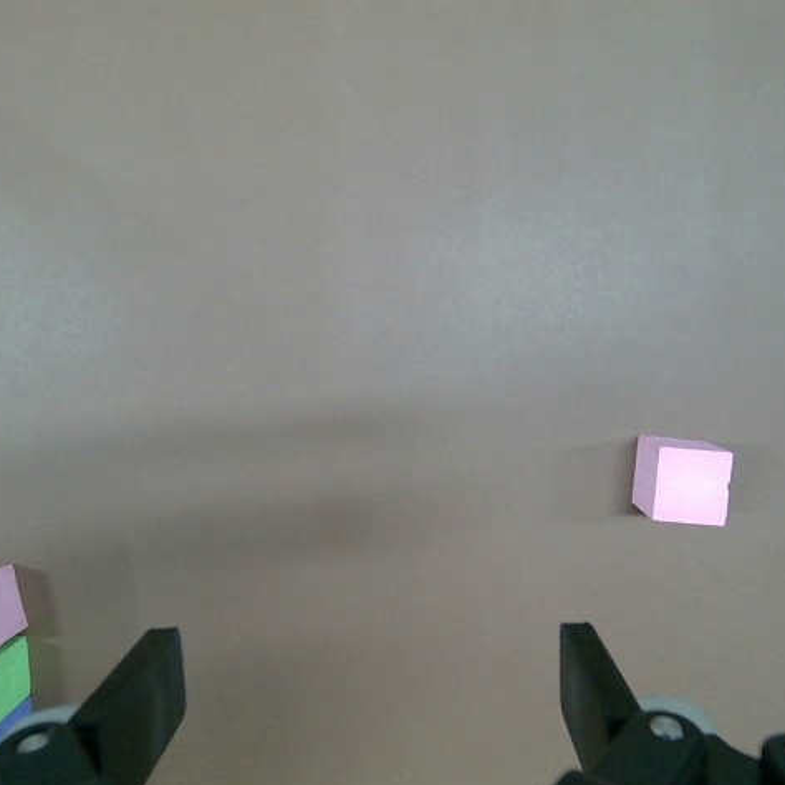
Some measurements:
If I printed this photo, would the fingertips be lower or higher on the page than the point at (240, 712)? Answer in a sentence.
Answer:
In the photo, the fingertips appear higher than the point at (240, 712).
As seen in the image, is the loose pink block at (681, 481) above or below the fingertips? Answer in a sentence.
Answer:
The loose pink block at (681, 481) appears above the fingertips in the image.
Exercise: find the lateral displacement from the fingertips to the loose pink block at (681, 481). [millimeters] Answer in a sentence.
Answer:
The side-to-side move that centers the gripper on the loose pink block at (681, 481) is 231 millimeters right.
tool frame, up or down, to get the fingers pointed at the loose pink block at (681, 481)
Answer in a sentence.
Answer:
For pointing at the loose pink block at (681, 481), the required vertical shift in the gripper's frame is down.
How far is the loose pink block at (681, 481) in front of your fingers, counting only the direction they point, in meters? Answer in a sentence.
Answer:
Moving straight along its axis, the tool tip reaches the level of the loose pink block at (681, 481) after 0.353 meters.
